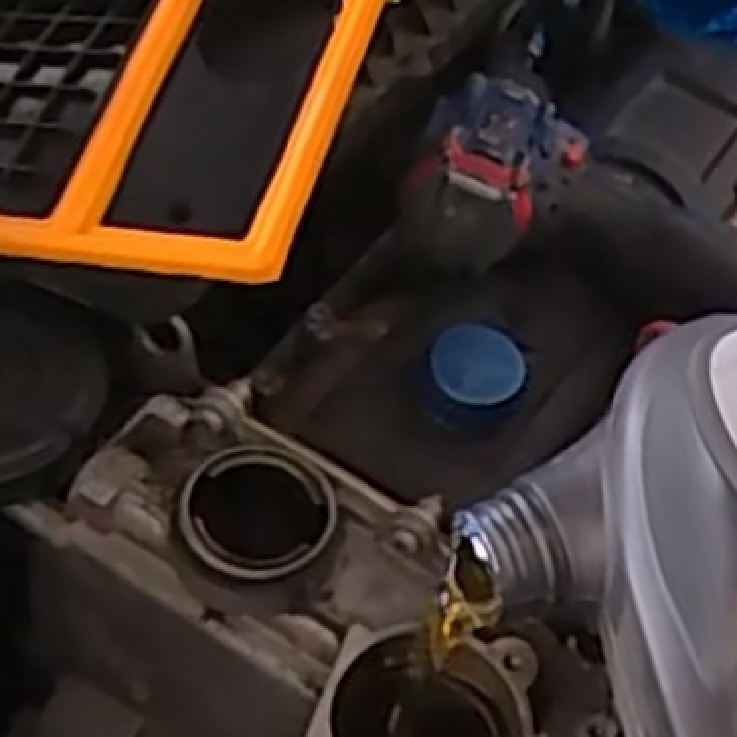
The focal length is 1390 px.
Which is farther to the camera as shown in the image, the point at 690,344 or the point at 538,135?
the point at 538,135

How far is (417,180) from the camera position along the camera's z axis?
1.928 ft

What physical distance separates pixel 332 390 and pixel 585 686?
0.162 meters

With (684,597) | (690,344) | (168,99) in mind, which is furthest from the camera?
(168,99)

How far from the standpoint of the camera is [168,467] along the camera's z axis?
1.739 ft

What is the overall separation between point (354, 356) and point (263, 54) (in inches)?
5.45

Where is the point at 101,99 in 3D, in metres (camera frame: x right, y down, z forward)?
(-0.100, -0.101, 0.529)

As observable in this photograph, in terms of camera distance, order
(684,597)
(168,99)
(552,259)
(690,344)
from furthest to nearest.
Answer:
(552,259) → (168,99) → (690,344) → (684,597)

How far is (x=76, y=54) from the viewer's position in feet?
1.785

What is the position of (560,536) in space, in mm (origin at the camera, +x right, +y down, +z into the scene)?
(59, 52, 428)

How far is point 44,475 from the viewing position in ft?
1.661

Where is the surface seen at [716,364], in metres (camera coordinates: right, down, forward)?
(0.110, -0.001, 0.431)

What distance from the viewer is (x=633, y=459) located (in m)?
0.419

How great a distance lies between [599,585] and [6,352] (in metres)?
0.241

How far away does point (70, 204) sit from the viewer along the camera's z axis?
485 millimetres

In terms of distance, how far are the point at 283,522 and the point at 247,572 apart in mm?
22

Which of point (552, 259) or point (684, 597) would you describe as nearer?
point (684, 597)

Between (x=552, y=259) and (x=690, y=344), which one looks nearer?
(x=690, y=344)

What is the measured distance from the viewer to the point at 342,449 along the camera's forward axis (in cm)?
54.8

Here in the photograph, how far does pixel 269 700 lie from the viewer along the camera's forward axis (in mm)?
507

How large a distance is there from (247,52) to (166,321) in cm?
10.8

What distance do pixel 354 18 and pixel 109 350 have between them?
16.4 centimetres

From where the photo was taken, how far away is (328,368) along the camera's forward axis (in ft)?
1.975
